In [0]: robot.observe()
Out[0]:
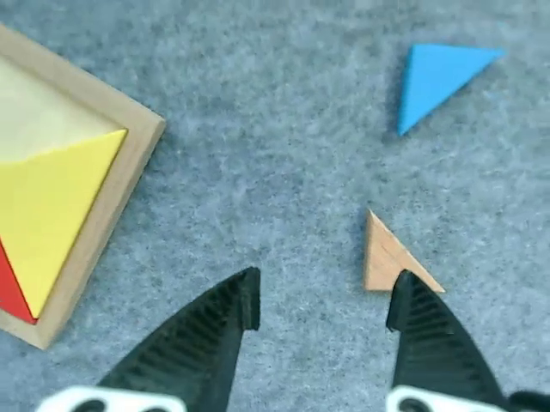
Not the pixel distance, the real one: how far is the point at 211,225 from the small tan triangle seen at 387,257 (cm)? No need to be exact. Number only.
8
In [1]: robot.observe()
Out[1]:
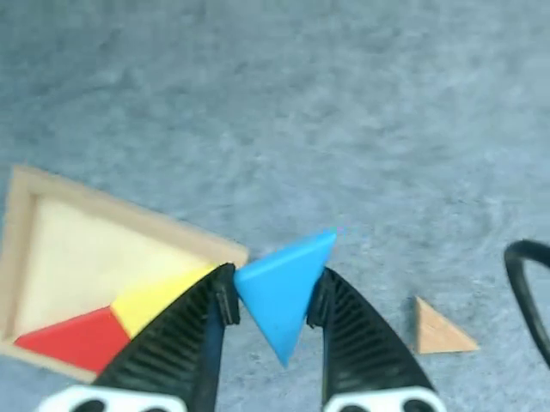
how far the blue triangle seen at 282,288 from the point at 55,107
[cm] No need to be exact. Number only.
15
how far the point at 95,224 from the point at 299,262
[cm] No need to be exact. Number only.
14
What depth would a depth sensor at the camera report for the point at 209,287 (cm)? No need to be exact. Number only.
11
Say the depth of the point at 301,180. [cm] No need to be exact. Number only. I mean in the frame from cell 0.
17
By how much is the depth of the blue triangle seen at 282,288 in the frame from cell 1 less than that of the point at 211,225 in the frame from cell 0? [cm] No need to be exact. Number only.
6
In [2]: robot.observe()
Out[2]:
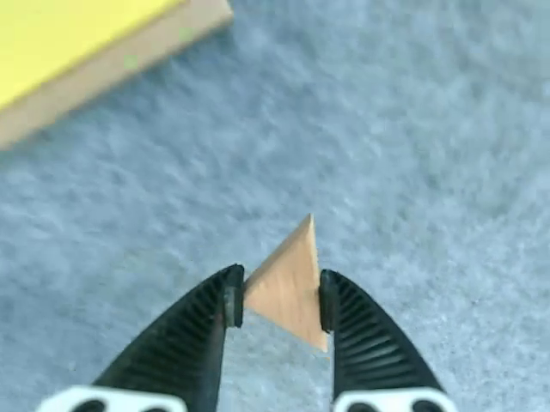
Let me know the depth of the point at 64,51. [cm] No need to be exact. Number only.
12
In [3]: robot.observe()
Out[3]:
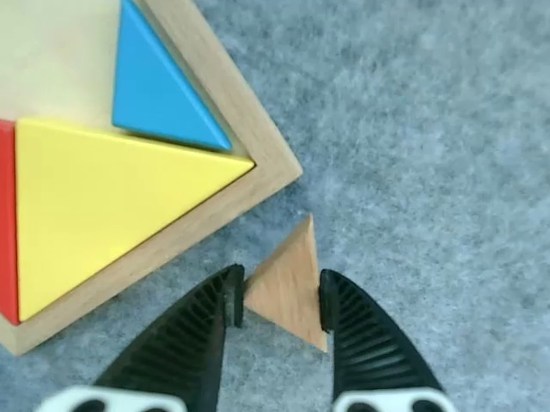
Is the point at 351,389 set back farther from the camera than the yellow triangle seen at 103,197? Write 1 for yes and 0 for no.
0
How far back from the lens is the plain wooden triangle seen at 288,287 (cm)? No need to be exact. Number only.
11
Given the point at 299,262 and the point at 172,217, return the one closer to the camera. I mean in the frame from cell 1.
point at 299,262
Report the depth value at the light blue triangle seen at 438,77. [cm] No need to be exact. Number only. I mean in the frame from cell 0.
15
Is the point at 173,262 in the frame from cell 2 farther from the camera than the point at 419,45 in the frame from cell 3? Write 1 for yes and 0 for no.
1
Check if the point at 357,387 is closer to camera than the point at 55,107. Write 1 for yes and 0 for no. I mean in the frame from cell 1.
1
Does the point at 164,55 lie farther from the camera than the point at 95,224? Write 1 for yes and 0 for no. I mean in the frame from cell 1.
0
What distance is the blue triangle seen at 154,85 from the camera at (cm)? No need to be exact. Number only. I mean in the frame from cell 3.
11
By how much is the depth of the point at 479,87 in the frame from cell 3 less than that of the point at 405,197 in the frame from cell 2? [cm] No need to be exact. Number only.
4
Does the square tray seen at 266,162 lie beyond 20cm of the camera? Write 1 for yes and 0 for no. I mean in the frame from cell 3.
0
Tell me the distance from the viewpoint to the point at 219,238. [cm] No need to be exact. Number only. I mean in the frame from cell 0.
17
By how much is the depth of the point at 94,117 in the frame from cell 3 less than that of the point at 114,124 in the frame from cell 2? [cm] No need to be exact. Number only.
2
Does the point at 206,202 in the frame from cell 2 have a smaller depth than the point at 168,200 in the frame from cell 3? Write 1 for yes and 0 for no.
0
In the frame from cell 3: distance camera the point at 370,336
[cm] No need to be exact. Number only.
9
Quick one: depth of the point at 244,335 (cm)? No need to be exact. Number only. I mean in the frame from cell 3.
14
